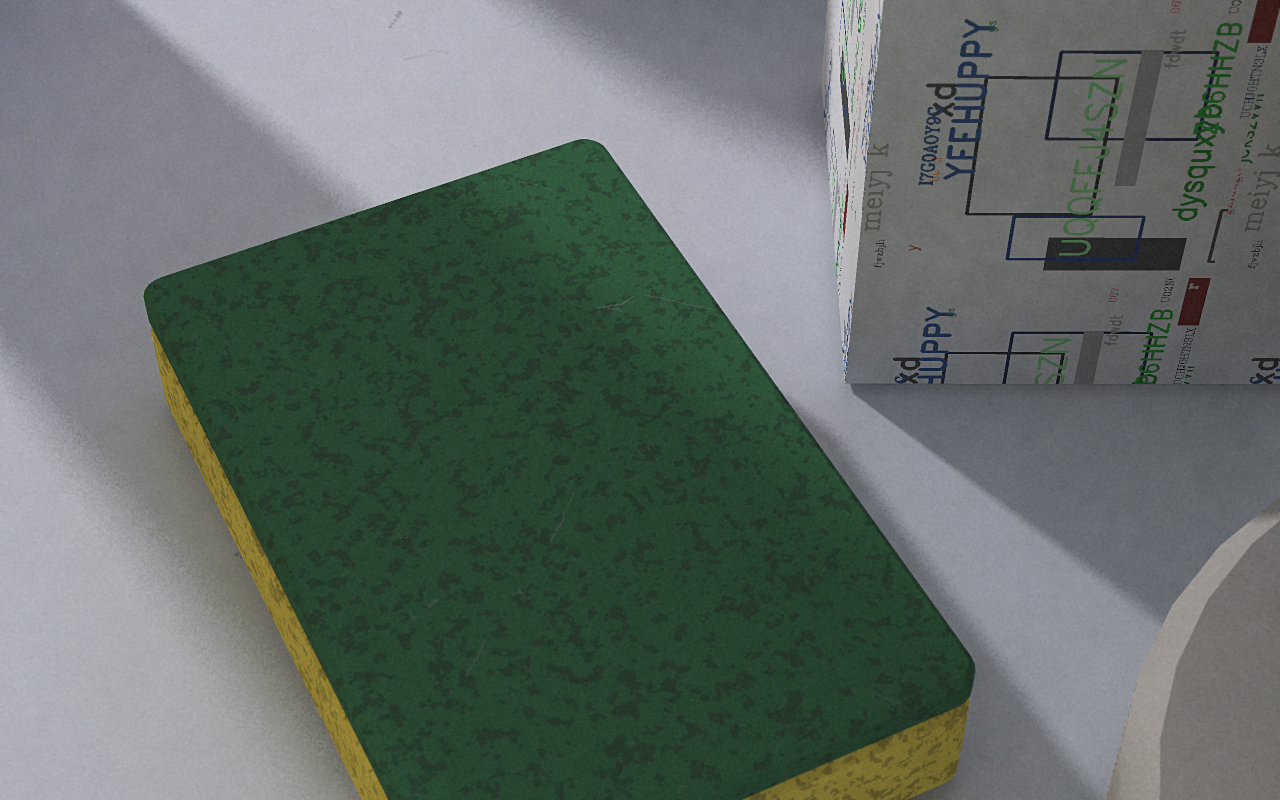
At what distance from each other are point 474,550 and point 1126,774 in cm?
8.8

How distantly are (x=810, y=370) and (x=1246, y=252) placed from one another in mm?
67

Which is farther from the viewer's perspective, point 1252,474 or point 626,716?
point 1252,474

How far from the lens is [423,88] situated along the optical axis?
0.41 metres

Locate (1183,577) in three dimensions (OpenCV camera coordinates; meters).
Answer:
(0.077, 0.025, 0.345)

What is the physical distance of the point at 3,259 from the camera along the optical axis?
0.39 m

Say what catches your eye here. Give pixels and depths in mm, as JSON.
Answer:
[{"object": "sponge", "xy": [548, 509], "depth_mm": 321}]

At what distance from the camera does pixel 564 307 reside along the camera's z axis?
1.135 ft

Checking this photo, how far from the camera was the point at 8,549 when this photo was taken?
348 mm

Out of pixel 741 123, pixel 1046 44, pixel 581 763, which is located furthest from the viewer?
pixel 741 123

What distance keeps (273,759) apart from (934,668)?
0.09m

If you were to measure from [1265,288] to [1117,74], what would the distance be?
0.05 meters

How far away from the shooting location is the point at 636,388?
0.34 metres

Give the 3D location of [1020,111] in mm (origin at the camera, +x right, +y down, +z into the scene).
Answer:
(51, -39, 328)

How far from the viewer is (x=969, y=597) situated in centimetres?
34.3

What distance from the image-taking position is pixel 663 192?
398 mm

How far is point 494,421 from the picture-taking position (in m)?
0.33

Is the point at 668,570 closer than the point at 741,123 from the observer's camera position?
Yes
